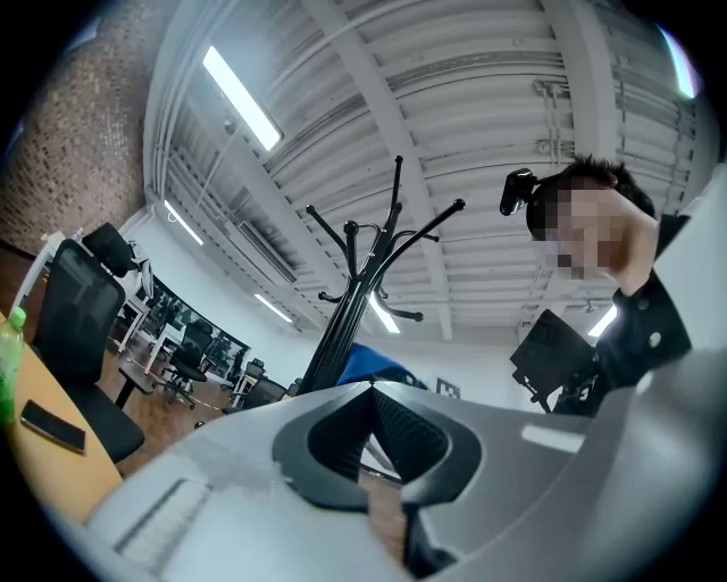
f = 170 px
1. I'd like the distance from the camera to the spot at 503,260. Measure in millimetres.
1810 millimetres
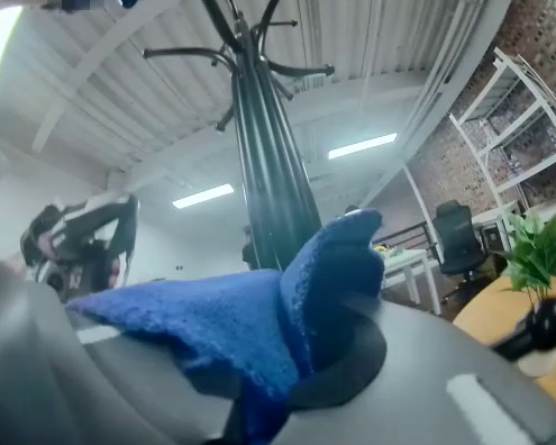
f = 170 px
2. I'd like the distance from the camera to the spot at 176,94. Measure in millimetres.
1449 millimetres
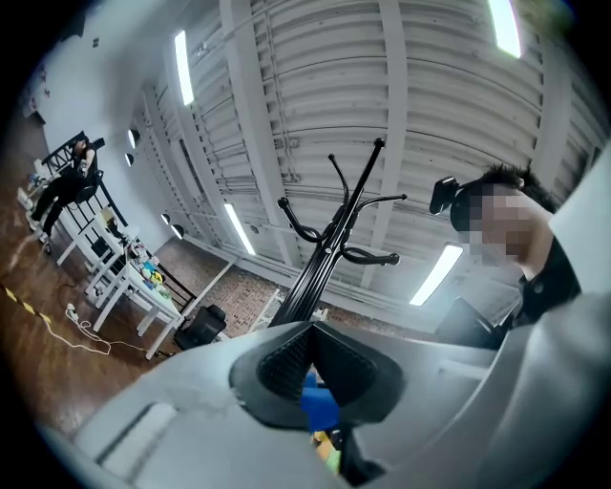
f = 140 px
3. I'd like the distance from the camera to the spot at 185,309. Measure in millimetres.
2794 millimetres
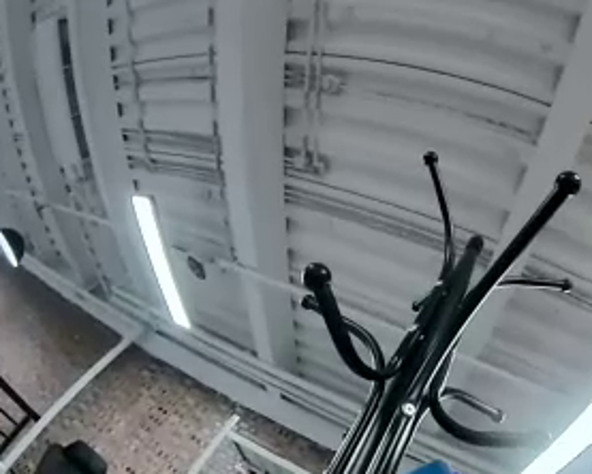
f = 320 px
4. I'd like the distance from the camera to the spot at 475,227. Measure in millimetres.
1677 millimetres
